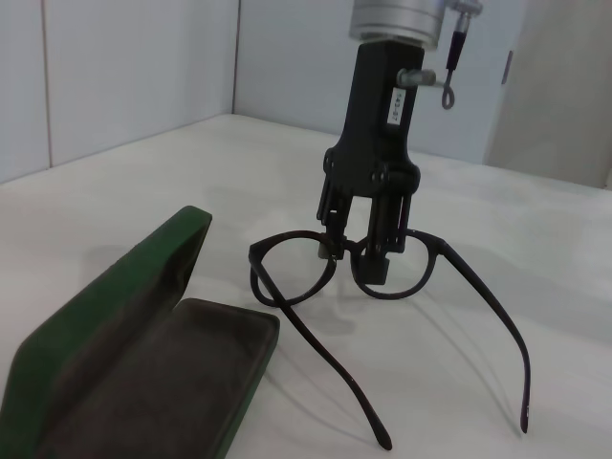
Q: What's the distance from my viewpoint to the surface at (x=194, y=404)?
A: Somewhere near 288 millimeters.
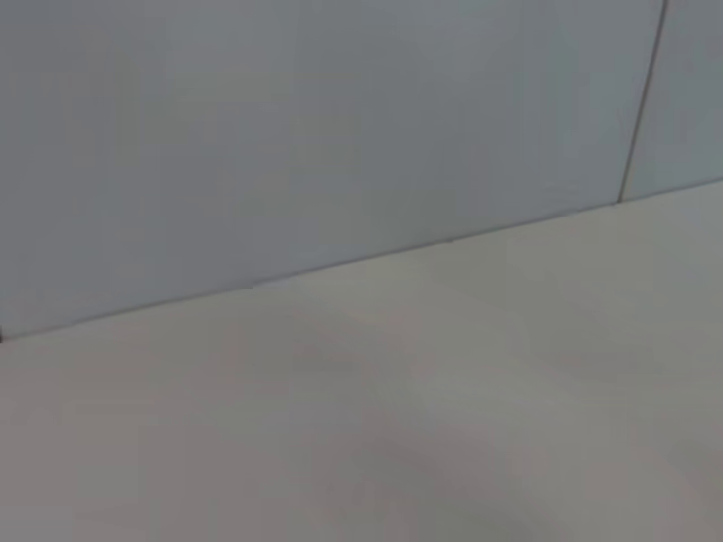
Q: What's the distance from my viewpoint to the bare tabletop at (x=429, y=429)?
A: Somewhere near 266 millimeters.
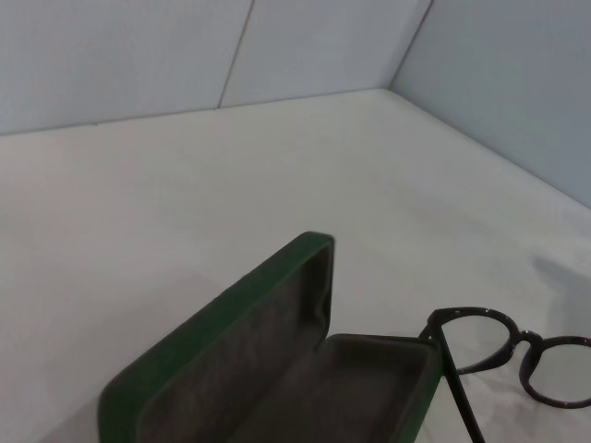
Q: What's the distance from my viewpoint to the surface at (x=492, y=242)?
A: Somewhere near 530 millimeters.
